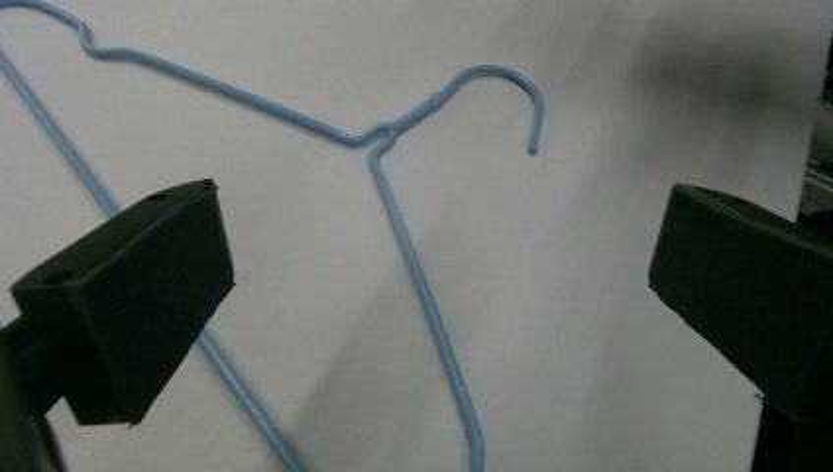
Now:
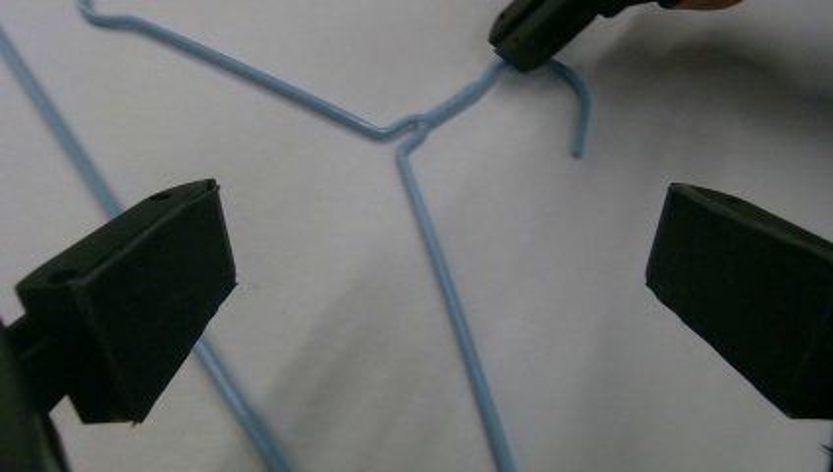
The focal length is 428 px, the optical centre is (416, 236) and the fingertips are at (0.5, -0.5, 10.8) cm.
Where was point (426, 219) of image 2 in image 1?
[397, 216]
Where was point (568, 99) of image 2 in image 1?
[525, 104]
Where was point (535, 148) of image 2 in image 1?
[495, 148]
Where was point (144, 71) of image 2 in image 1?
[141, 96]
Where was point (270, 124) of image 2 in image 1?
[254, 137]
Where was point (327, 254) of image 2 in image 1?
[310, 251]
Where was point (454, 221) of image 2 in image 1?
[425, 220]
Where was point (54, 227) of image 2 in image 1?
[62, 234]
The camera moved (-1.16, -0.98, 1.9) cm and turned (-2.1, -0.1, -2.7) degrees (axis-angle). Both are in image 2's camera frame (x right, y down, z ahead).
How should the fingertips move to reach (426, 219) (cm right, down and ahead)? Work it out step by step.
Match in image 1: (397, 216)
Lens distortion: small
Without the rotation = (397, 216) rotated by (2.1, 0.1, 2.7) degrees = (399, 199)
Disparity in x = 399 − 426 = -27 px
Pixels from centre = 399 − 416 = -17 px
Depth = (focal length × move right − pixels from centre × move ahead) / disparity = (428 × (-1.16) − (-17) × 1.9) / (-27) = (-496.48 − (-32.3)) / (-27) = -464.18 / (-27) = 17.2 cm
Right of the camera = (x − centre x) × depth / focal length = (426 − 416) × 17.2 / 428 = 0.4 cm
Down from the camera = (y − centre y) × depth / focal length = (219 − 236) × 17.2 / 428 = -0.7 cm
Offset = (right, down, depth) − fingertips = (0.4, -0.7, 17.2) − (0.5, -0.5, 10.8) = (-0.1, -0.2, 6.4) cm
Between the fingers? no
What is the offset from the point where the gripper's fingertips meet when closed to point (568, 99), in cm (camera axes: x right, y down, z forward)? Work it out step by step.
Match in image 1: (525, 104)
Lens distortion: small
Without the rotation = (525, 104) rotated by (2.1, 0.1, 2.7) degrees = (534, 92)
Disparity in x = 534 − 568 = -34 px
Pixels from centre = 534 − 416 = 118 px
Depth = (focal length × move right − pixels from centre × move ahead) / disparity = (428 × (-1.16) − 118 × 1.9) / (-34) = (-496.48 − 224.2) / (-34) = -720.68 / (-34) = 21.2 cm
Right of the camera = (x − centre x) × depth / focal length = (568 − 416) × 21.2 / 428 = 7.5 cm
Down from the camera = (y − centre y) × depth / focal length = (99 − 236) × 21.2 / 428 = -6.8 cm
Offset = (right, down, depth) − fingertips = (7.5, -6.8, 21.2) − (0.5, -0.5, 10.8) = (7.0, -6.3, 10.4) cm
Between the fingers? no
